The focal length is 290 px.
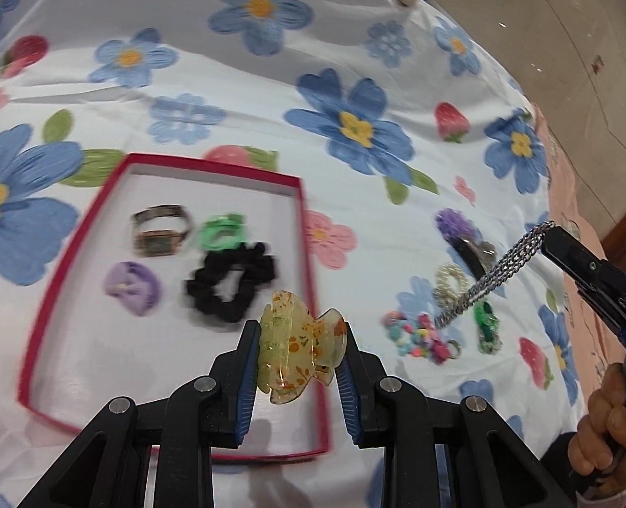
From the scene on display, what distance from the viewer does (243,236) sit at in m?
0.276

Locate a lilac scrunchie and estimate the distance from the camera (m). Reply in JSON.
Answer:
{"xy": [132, 287], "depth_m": 0.194}

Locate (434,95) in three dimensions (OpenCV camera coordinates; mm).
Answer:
(294, -375, 568)

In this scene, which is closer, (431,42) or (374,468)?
(374,468)

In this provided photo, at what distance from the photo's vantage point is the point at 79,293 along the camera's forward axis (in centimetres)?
17.9

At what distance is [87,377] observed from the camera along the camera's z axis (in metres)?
0.145

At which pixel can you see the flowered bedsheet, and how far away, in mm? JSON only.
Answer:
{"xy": [263, 66], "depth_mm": 425}

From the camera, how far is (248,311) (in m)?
0.233

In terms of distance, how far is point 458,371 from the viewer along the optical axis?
0.919 ft

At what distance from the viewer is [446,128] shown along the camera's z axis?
60.5cm

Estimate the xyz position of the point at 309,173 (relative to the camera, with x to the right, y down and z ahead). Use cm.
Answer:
(-0.4, -10.9, 38.1)

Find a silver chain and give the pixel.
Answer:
(488, 275)

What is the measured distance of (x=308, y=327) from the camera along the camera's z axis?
0.111m

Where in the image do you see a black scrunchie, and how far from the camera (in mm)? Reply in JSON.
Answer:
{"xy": [233, 284], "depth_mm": 236}

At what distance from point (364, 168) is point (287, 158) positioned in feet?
0.485

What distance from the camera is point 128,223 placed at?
24.1 centimetres

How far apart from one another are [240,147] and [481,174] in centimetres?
61.2

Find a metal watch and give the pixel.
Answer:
(161,229)

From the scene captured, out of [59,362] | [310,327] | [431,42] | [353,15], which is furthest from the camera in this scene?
[431,42]

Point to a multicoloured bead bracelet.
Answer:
(418,338)

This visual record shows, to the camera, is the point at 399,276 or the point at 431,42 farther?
the point at 431,42

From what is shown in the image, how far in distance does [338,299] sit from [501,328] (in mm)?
287

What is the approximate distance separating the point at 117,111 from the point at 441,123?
2.187ft
